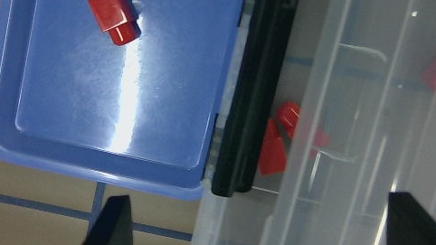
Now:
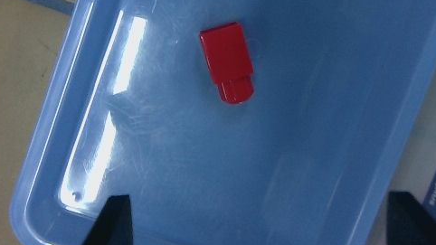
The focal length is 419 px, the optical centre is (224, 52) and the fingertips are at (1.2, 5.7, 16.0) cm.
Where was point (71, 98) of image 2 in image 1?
[12, 54]
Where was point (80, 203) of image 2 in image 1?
[33, 127]
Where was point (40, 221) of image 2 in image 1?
[3, 138]
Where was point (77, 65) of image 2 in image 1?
[10, 30]
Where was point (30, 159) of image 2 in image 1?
out of view
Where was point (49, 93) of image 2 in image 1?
out of view
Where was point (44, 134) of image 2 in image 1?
out of view
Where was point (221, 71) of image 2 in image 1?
[107, 23]
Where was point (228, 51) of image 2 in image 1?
[109, 9]
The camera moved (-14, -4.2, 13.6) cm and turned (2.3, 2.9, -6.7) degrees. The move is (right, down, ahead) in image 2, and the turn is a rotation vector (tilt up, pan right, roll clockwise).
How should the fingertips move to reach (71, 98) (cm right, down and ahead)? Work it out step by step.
In image 1: (12, 54)
Lens distortion: small
Corrected for the turn = (12, 54) rotated by (-2.3, -2.9, 6.7) degrees = (-15, 44)
Parallax in x = -15 - 71 = -86 px
Pixels from centre = -15 - 224 = -239 px
Depth = (focal length * move right - pixels from centre * move ahead) / parallax = (419 * (-14) - (-239) * 13.6) / (-86) = (-5866 - (-3250.4)) / (-86) = -2615.6 / (-86) = 30.4 cm
Right of the camera = (x - centre x) * depth / focal length = (71 - 224) * 30.4 / 419 = -11.1 cm
Down from the camera = (y - centre y) * depth / focal length = (98 - 52) * 30.4 / 419 = 3.3 cm
Offset = (right, down, depth) - fingertips = (-11.1, 3.3, 30.4) - (1.2, 5.7, 16.0) = (-12.3, -2.4, 14.4) cm
If I closed now, would that point be between the fingertips? no
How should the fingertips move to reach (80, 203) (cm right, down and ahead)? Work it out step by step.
In image 1: (33, 127)
Lens distortion: small
Corrected for the turn = (33, 127) rotated by (-2.3, -2.9, 6.7) degrees = (-3, 122)
Parallax in x = -3 - 80 = -83 px
Pixels from centre = -3 - 224 = -227 px
Depth = (focal length * move right - pixels from centre * move ahead) / parallax = (419 * (-14) - (-227) * 13.6) / (-83) = (-5866 - (-3087.2)) / (-83) = -2778.8 / (-83) = 33.5 cm
Right of the camera = (x - centre x) * depth / focal length = (80 - 224) * 33.5 / 419 = -11.5 cm
Down from the camera = (y - centre y) * depth / focal length = (203 - 52) * 33.5 / 419 = 12.1 cm
Offset = (right, down, depth) - fingertips = (-11.5, 12.1, 33.5) - (1.2, 5.7, 16.0) = (-12.7, 6.4, 17.5) cm
If I closed now, would that point be between the fingertips? no
